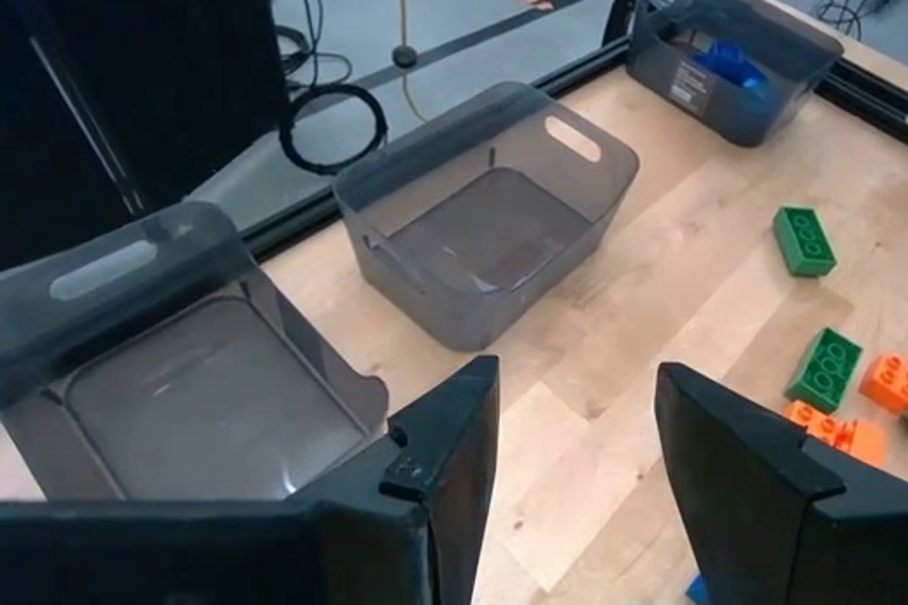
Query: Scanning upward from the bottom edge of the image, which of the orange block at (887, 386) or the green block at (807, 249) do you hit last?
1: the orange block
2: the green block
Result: 2
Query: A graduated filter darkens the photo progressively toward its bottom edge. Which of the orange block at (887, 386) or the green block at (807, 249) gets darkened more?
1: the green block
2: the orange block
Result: 2
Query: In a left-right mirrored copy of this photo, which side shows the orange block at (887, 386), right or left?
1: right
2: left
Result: 2
